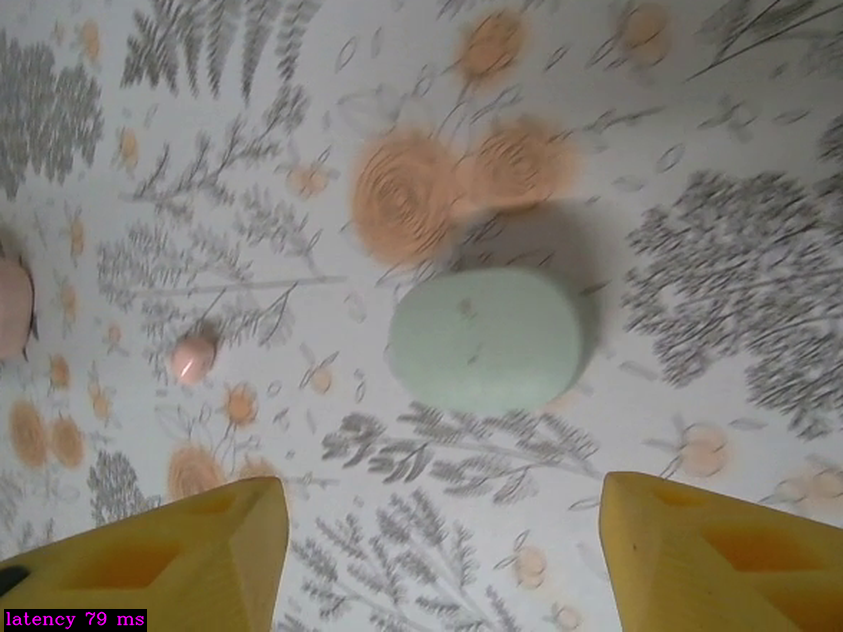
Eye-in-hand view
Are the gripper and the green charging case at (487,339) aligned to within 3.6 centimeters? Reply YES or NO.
YES
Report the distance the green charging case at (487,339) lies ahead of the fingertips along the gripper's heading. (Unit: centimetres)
about 6.4 centimeters
